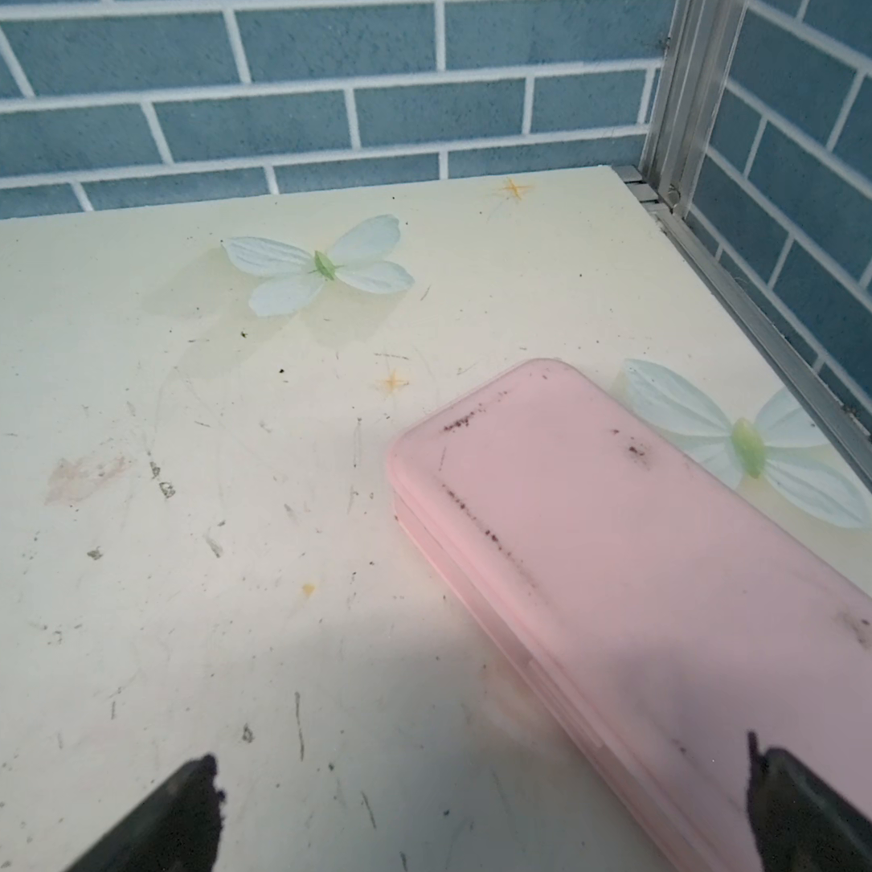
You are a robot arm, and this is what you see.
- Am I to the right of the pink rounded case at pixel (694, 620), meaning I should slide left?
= No
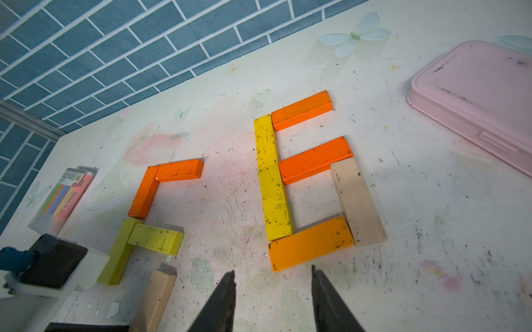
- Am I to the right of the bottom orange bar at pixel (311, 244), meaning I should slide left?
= No
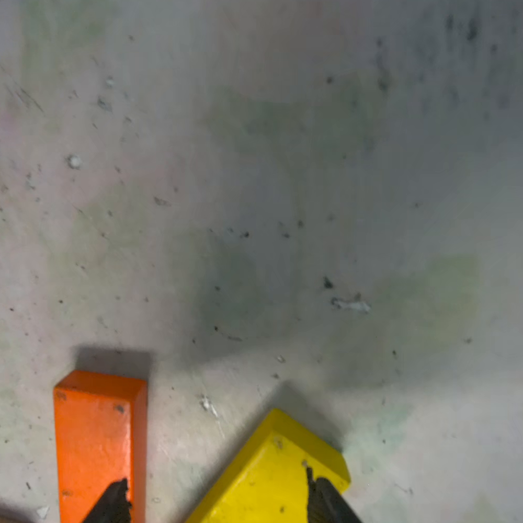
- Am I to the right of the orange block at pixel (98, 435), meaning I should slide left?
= Yes
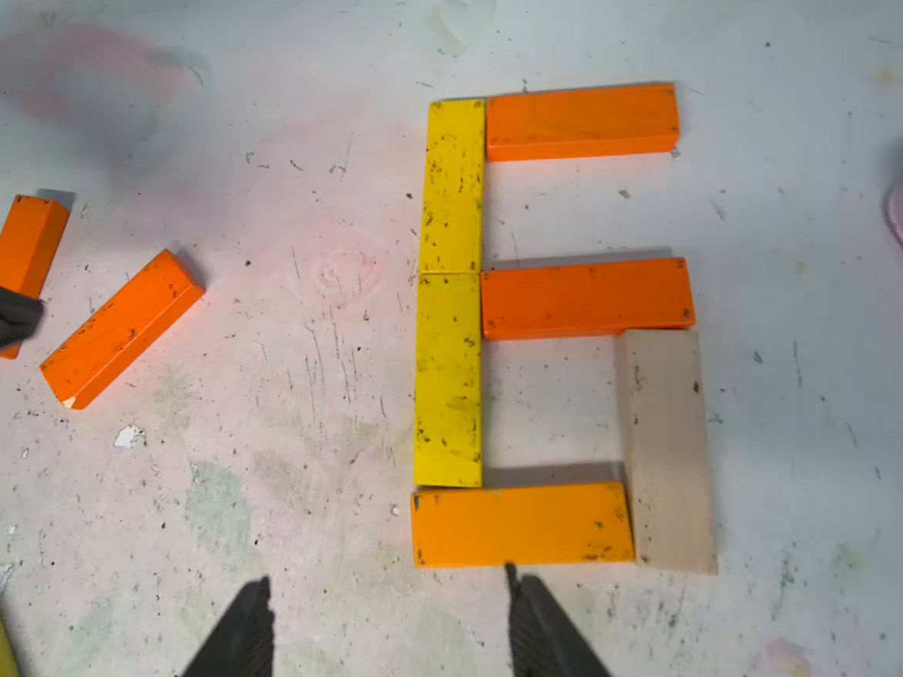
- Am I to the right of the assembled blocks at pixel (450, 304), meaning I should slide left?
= No
